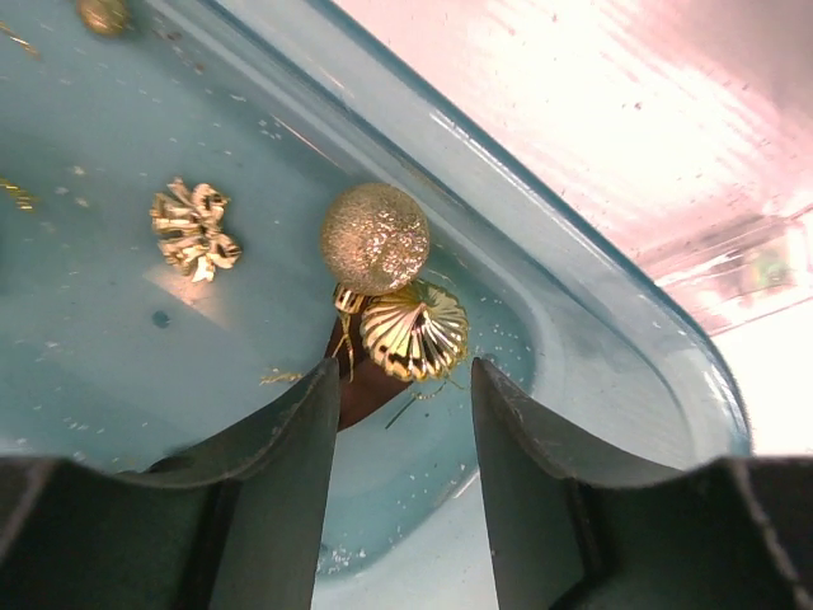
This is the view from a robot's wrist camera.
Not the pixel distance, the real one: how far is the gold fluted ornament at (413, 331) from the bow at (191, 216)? about 9.4 cm
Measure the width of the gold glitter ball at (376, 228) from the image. about 3.5 cm
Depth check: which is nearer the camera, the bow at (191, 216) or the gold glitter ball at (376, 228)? the gold glitter ball
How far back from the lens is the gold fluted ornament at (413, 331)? about 16.9 cm
